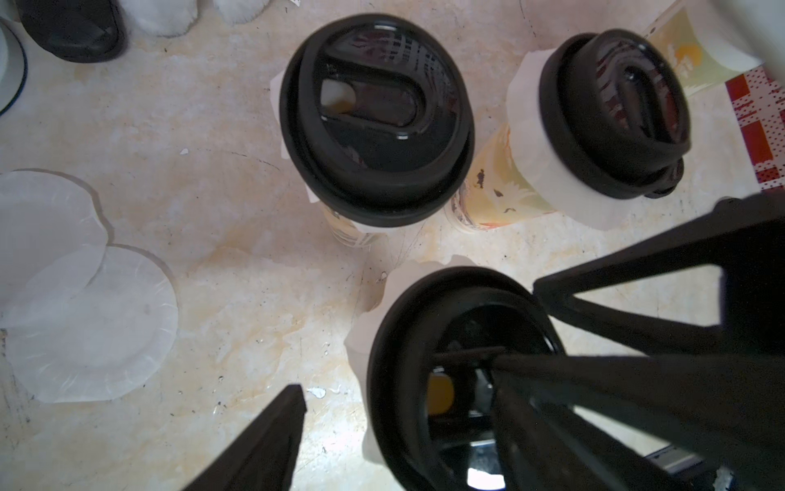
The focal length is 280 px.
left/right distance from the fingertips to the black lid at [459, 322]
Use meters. 0.023 to the right
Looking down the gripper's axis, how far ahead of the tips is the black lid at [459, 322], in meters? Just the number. 0.017
